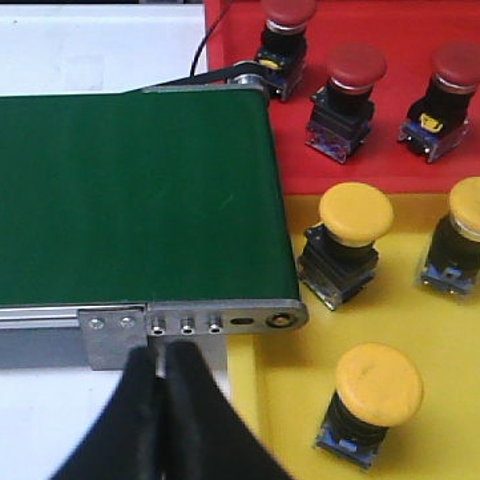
[request] Give your best guess for how wide the yellow button seen at [380, 384] is. Answer in a sentence.
[reply] I'd estimate 36mm.
[request] farther from camera: the red button seen at [289, 5] or the red tray? Tell me briefly.
[reply] The red tray.
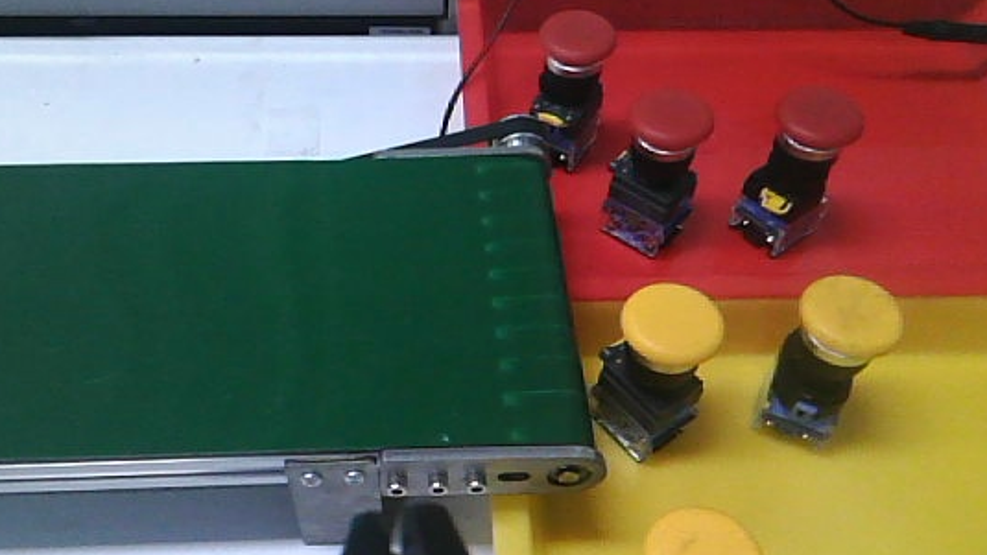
[request] Give your best guess for how wide the red button seen at [820, 118] is. Answer in a sentence.
[reply] I'd estimate 36mm.
[request] farther from camera: the red button seen at [820, 118] or the red tray? Tell me briefly.
[reply] The red tray.
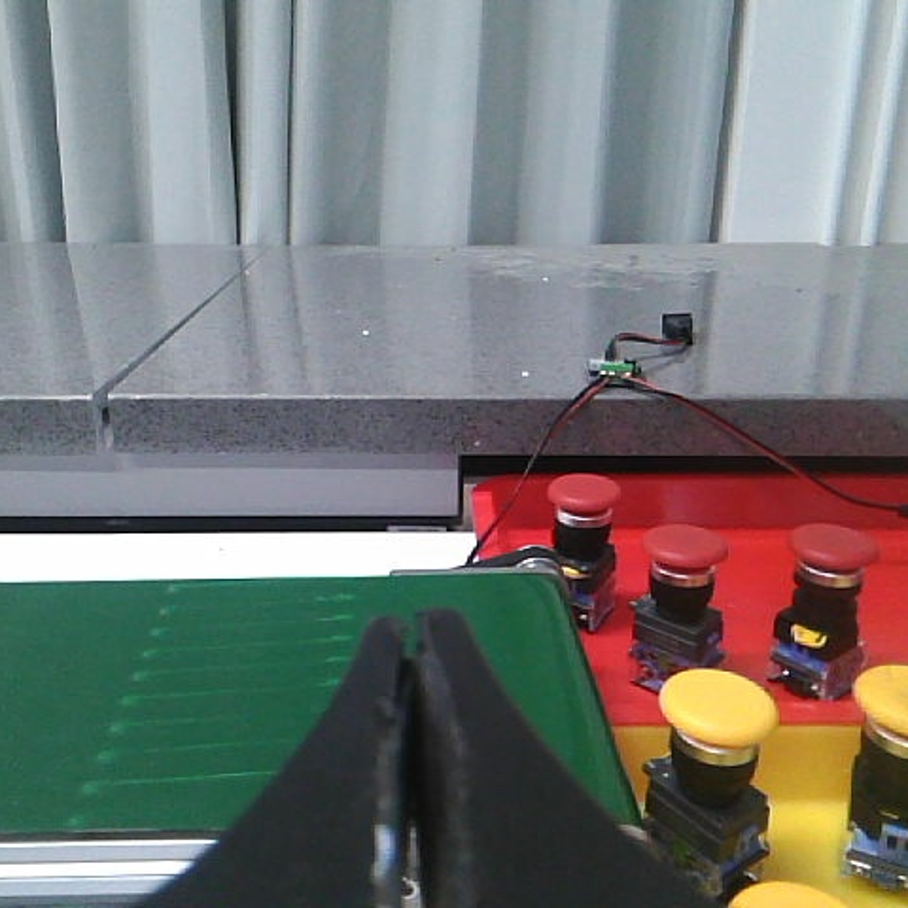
[request] farther from camera: the yellow button seen at [715, 708] or the red button seen at [829, 547]? Tell me briefly.
[reply] The red button.
